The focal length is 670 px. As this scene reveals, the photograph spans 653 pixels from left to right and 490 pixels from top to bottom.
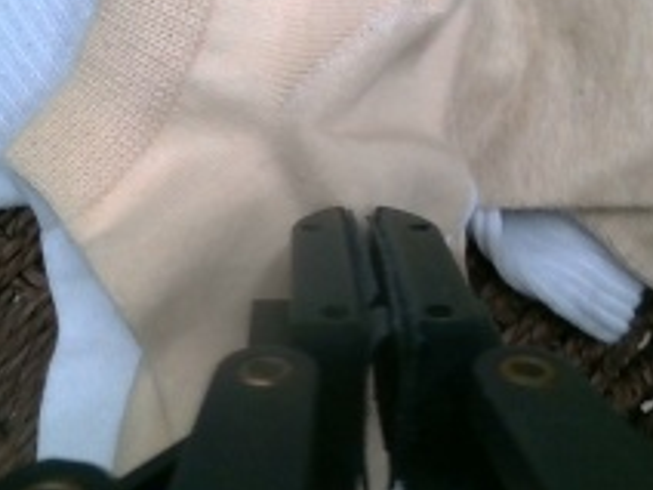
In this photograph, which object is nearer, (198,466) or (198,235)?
(198,466)

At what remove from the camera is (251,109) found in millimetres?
94

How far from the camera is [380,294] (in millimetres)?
91

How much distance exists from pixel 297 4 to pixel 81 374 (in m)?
0.081

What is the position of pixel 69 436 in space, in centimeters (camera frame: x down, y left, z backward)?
(3.6, 4.8, -12.4)

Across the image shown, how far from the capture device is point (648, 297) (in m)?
0.170

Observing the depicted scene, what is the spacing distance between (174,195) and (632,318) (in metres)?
0.127

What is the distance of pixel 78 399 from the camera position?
0.127 metres

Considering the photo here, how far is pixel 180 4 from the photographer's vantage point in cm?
9.5

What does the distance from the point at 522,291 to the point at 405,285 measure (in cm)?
8.0

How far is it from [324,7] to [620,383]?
0.126 metres

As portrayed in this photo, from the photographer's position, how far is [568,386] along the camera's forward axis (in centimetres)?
6.9

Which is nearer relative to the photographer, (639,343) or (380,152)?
(380,152)

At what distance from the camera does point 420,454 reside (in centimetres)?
8.2

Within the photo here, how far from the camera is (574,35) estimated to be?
14.4 centimetres

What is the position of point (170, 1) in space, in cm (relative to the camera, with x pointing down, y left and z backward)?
(-3.6, 2.3, -9.7)

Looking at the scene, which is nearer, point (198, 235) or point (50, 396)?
point (198, 235)

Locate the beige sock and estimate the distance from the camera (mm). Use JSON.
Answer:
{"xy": [291, 112], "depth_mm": 96}
